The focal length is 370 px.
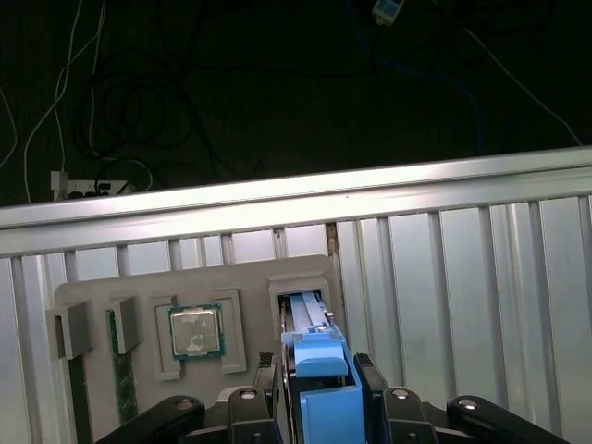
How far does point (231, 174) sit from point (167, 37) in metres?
0.464

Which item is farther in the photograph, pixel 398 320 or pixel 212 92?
pixel 212 92

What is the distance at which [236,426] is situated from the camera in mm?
90

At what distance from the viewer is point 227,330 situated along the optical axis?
10.21 inches

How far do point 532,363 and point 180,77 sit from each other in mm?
1135

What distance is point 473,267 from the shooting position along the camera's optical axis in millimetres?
284

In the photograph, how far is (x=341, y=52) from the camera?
112.2cm

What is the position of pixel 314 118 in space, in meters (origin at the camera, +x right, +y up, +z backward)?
(0.058, 0.331, -1.121)

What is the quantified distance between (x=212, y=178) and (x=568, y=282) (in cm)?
96.8

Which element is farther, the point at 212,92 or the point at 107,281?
the point at 212,92

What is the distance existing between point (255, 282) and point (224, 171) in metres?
0.889

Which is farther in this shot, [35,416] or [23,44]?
[23,44]

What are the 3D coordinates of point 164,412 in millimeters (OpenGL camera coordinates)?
(-36, -51, -99)

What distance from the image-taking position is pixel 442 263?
283 mm

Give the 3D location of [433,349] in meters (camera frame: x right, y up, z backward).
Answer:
(0.107, -0.095, -0.283)

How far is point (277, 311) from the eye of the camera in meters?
0.229

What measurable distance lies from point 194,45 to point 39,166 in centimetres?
60.1

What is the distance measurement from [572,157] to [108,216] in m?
0.360

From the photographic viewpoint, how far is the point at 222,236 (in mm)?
280

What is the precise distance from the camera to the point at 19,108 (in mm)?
1107

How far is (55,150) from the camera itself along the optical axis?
3.620 feet
